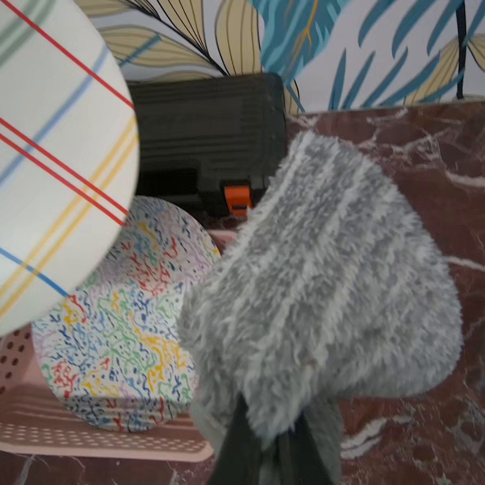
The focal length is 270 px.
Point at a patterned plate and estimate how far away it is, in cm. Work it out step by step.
Pixel: (115, 366)
Opposite edges: (72, 411), (212, 241)
Span in pixels = √((212 − 72)² + (411 − 241)²) = 220 px
Real span ≈ 24.8 cm
Distance from the camera = focal length × real span / span in pixels = 270 × 24.8 / 220 = 30.4 cm
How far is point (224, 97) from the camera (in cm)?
48.9
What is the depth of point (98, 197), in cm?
18.8
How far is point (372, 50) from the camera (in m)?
0.508
